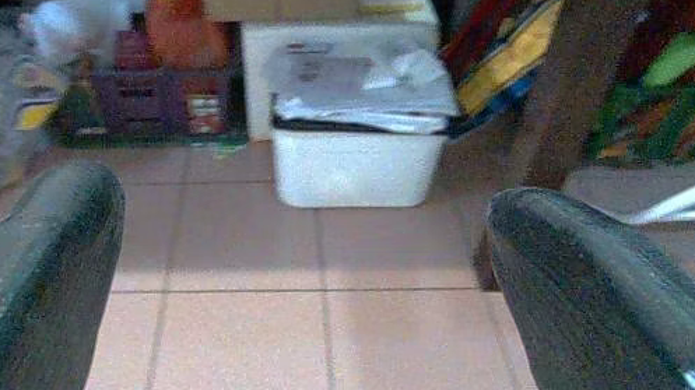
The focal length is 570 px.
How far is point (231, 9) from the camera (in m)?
1.047
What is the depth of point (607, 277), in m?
0.070
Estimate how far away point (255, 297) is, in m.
0.934
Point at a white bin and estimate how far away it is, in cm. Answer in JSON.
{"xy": [326, 169], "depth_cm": 99.2}
